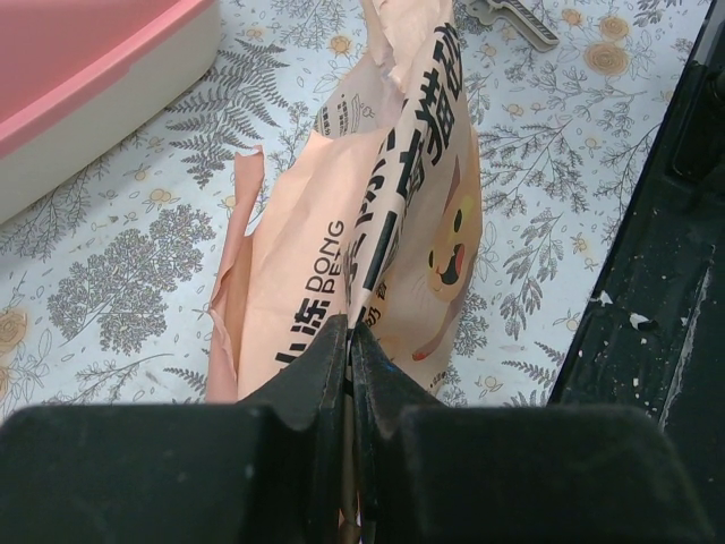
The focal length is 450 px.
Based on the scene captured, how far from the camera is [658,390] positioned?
0.297 m

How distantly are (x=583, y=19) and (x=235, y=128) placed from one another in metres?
0.341

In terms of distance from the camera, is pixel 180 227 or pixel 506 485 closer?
pixel 506 485

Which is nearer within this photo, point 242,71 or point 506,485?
point 506,485

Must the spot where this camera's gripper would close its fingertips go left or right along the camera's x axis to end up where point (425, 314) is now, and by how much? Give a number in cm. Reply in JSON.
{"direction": "right", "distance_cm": 3.2}

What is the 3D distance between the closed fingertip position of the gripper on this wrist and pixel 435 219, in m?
0.057

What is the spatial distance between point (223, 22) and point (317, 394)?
1.437 ft

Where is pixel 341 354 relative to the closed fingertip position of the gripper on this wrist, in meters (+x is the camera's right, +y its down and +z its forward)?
(-0.002, 0.002, -0.038)

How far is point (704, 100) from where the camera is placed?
37.7 cm

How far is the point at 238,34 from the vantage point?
1.340 ft

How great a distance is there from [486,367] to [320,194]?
19.5 cm

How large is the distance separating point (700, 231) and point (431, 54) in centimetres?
30.5

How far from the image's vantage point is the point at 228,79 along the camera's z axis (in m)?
0.390

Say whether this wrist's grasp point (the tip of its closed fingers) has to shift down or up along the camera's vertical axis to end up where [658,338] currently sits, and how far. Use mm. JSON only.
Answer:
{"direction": "down", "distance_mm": 26}

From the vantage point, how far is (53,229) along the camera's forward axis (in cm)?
33.8

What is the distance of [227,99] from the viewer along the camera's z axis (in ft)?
1.252

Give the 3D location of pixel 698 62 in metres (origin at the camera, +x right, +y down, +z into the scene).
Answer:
(0.311, -0.192, 0.397)

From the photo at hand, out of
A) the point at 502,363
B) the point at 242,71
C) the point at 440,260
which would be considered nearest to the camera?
the point at 440,260

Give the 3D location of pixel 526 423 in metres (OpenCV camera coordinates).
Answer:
(0.013, 0.011, 0.033)

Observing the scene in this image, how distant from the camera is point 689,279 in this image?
1.064 ft

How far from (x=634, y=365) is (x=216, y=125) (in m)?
0.368

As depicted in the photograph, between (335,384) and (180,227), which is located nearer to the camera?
(335,384)

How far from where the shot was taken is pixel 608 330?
313 millimetres

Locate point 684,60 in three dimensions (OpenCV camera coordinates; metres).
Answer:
(0.300, -0.195, 0.397)

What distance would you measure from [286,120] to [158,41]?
0.361 ft

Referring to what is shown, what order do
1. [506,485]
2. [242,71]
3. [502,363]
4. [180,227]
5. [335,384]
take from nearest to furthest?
[506,485] < [335,384] < [502,363] < [180,227] < [242,71]

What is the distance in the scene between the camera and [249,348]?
143mm
